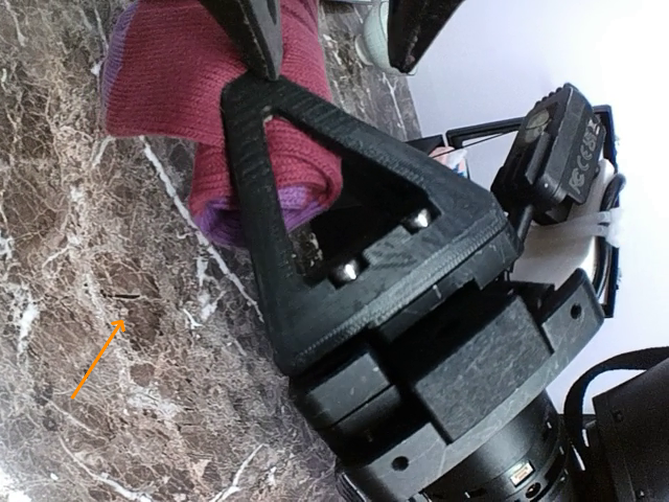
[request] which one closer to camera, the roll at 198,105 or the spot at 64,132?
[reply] the roll at 198,105
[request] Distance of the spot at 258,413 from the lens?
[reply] approximately 26.4 cm
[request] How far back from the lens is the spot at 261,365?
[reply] approximately 27.4 cm
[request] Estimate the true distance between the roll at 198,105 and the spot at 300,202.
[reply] approximately 4.1 cm
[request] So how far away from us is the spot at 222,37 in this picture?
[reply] approximately 9.0 cm
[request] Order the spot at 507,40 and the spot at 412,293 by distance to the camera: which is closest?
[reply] the spot at 412,293
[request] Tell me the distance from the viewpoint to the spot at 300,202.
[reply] approximately 10.0 cm
